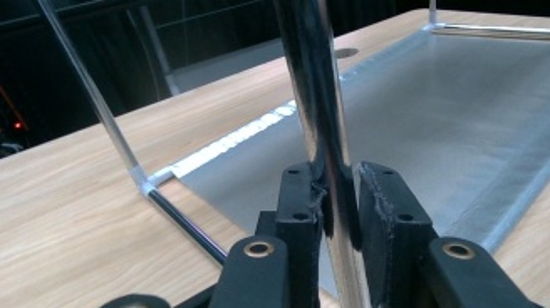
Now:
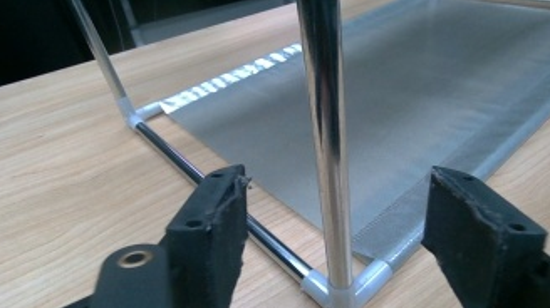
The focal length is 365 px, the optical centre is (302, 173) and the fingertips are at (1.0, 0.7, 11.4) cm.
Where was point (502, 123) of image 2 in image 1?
[518, 168]
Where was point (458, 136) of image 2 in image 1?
[474, 186]
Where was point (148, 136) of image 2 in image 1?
[161, 204]
